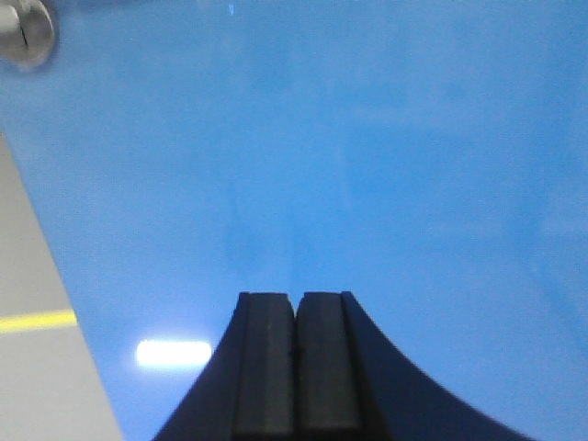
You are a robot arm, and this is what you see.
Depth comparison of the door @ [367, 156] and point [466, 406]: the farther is the door @ [367, 156].
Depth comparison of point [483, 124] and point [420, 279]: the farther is point [420, 279].
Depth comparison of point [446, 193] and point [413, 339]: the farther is point [413, 339].
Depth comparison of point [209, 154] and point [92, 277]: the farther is point [92, 277].
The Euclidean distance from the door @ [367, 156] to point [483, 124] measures 0.10 meters.
